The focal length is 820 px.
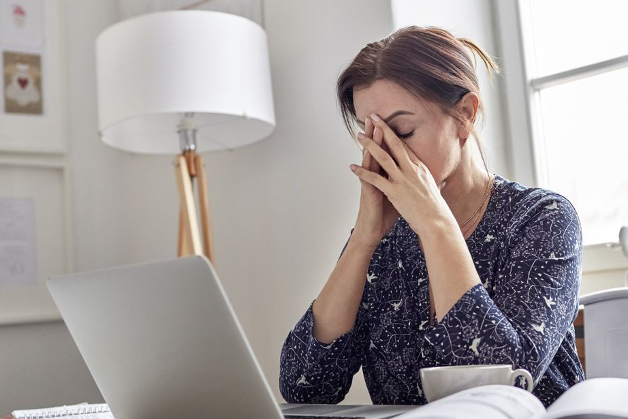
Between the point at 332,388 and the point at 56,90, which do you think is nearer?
the point at 332,388

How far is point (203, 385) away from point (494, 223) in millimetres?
625

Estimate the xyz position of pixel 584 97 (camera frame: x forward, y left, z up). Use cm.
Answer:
(186, -63, 26)

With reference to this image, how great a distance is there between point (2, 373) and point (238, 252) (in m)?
0.77

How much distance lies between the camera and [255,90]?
1.96 metres

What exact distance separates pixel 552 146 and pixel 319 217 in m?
0.58

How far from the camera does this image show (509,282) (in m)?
1.06

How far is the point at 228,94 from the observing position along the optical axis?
188 cm

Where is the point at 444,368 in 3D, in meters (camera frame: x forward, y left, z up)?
(0.78, -0.12, -0.15)

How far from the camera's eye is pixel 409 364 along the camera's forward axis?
1.21 metres

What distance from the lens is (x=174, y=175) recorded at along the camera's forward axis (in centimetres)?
255

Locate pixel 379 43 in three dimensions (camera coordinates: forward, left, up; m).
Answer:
(1.32, -0.11, 0.27)

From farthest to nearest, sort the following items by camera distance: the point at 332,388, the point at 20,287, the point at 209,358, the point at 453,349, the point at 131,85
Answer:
1. the point at 20,287
2. the point at 131,85
3. the point at 332,388
4. the point at 453,349
5. the point at 209,358

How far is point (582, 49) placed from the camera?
187 centimetres

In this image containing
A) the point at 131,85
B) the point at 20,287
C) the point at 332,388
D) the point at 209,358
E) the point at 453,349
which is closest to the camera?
the point at 209,358

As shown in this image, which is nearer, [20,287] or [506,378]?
[506,378]

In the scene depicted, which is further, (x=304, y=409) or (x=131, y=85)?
(x=131, y=85)

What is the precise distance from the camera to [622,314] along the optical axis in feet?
3.80

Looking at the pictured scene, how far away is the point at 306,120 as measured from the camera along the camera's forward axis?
6.78 feet

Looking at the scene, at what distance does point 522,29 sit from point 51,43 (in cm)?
146

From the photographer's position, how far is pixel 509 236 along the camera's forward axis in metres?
1.20

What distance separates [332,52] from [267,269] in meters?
0.59

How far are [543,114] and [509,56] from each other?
169 mm
